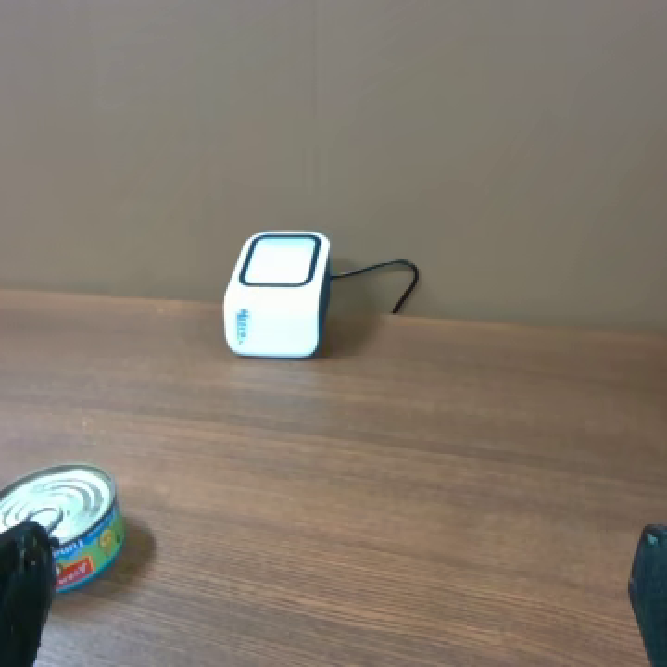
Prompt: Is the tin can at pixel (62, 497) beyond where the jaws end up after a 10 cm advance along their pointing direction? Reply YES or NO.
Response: YES

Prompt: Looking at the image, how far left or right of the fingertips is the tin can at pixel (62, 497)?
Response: 16.4 cm left

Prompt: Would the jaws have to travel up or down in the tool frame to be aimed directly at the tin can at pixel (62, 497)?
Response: down

